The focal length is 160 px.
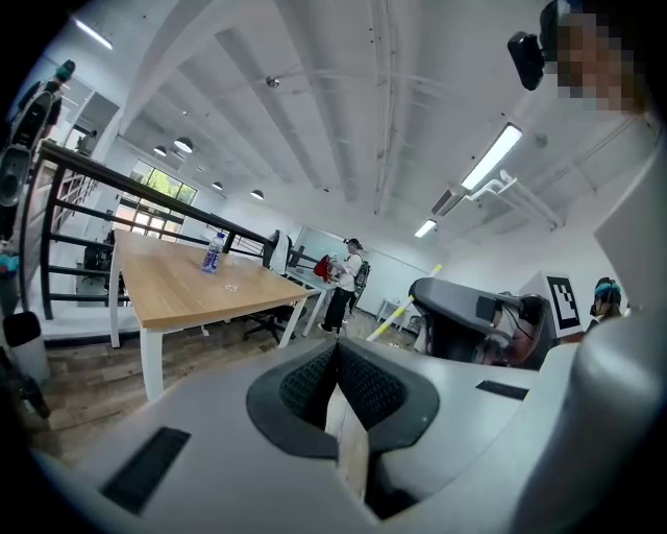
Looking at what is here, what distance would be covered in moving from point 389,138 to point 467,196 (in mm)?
1602

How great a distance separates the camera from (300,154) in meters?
4.168

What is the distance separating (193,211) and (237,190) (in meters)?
7.170

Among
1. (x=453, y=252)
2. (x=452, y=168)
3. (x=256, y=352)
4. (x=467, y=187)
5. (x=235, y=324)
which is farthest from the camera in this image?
(x=453, y=252)

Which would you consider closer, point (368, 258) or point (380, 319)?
point (380, 319)

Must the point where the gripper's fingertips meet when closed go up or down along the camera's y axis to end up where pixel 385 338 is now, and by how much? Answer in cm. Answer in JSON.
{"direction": "down", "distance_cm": 175.9}

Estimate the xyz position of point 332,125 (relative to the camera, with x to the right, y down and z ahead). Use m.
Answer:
(-0.040, -2.871, 2.642)

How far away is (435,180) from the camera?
2821 millimetres

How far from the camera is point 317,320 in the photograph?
3065 mm

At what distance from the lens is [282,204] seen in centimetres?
602.4

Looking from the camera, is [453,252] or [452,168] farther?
[453,252]

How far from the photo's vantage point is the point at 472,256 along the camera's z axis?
3.463m

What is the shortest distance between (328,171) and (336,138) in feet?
5.377

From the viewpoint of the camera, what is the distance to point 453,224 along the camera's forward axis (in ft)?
11.883

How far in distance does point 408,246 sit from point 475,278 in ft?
8.403

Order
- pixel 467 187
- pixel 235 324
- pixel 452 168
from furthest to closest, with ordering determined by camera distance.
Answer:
1. pixel 452 168
2. pixel 467 187
3. pixel 235 324

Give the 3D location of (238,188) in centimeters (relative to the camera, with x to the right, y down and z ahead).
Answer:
(-454.0, -356.7, 630.0)

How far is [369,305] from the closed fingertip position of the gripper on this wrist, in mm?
5404

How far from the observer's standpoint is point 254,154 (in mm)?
4467

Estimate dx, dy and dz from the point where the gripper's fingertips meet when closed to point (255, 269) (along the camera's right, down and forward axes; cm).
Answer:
(-67.3, -0.7, 113.3)

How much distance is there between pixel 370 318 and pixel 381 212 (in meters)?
3.564

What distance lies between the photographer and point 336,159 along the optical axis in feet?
11.701

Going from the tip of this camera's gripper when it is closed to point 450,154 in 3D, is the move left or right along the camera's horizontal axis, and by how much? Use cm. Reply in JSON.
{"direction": "right", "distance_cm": 199.3}

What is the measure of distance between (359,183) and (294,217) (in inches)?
110.74

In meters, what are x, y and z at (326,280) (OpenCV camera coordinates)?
(-0.133, 0.261, 2.554)

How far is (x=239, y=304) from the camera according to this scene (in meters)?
0.561

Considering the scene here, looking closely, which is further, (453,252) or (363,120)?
(453,252)
